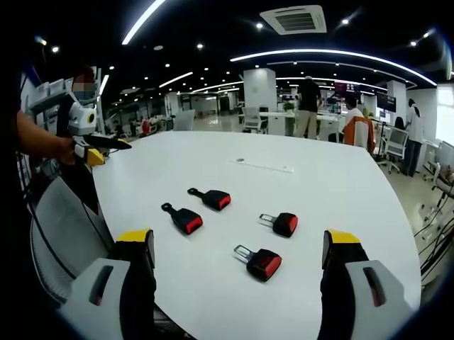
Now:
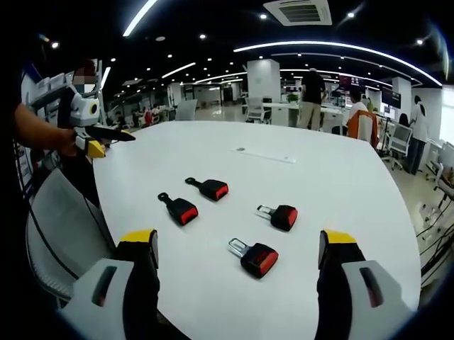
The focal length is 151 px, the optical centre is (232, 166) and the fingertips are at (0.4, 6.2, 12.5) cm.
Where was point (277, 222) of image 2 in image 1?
[278, 229]
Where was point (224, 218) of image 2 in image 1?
[227, 227]
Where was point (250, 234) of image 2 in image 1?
[254, 241]
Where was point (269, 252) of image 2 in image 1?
[273, 257]
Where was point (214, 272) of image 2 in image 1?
[221, 277]
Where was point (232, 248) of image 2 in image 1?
[237, 255]
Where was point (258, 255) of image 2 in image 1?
[262, 260]
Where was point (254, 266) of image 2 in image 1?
[259, 269]
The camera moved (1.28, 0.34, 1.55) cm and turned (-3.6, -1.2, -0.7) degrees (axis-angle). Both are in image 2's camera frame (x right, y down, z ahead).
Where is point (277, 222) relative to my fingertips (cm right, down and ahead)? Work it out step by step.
Match in image 1: (278, 229)
Lens distortion: small
With the camera's turn undone = (278, 229) rotated by (3.6, 1.2, 0.7) degrees = (280, 219)
Shift in x = 280 − 277 = 3 px, too small to triangulate
Estimated depth ≈ 28.2 cm
Right of the camera ≈ 9.1 cm
Down from the camera ≈ 11.4 cm
From the fingertips = (right, down, depth) − fingertips = (9.1, 11.4, 28.2) − (0.4, 6.2, 12.5) = (8.7, 5.2, 15.7) cm
Is that point where the fingertips would close? no
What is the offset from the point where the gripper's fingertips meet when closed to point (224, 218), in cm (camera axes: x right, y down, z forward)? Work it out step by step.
Match in image 1: (227, 227)
Lens distortion: small
With the camera's turn undone = (227, 227) rotated by (3.6, 1.2, 0.7) degrees = (230, 216)
Shift in x = 230 − 224 = 6 px, too small to triangulate
Estimated depth ≈ 32.7 cm
Right of the camera ≈ -1.8 cm
Down from the camera ≈ 11.7 cm
From the fingertips = (right, down, depth) − fingertips = (-1.8, 11.7, 32.7) − (0.4, 6.2, 12.5) = (-2.2, 5.5, 20.2) cm
Is that point where the fingertips would close? no
